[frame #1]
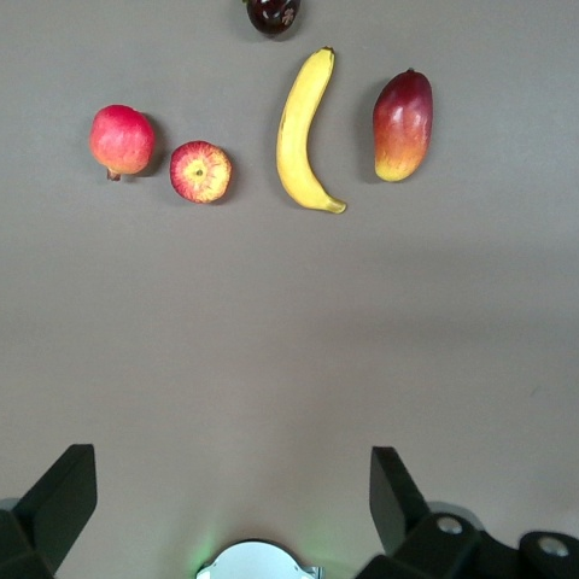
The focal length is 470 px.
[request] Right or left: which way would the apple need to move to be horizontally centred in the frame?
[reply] Right.
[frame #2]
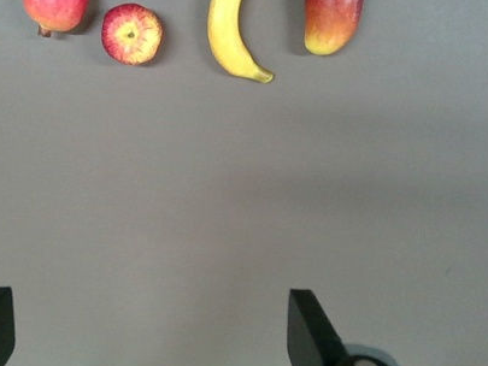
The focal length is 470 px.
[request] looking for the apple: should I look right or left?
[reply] Left.
